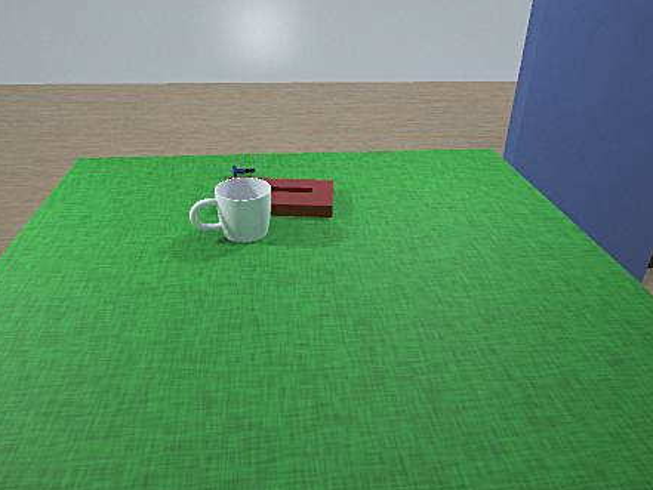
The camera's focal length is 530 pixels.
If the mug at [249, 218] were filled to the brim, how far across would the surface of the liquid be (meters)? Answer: 0.079 m
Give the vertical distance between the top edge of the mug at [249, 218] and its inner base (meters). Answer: 0.068 m
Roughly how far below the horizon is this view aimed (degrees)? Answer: 31 degrees
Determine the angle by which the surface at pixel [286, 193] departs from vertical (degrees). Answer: 87 degrees
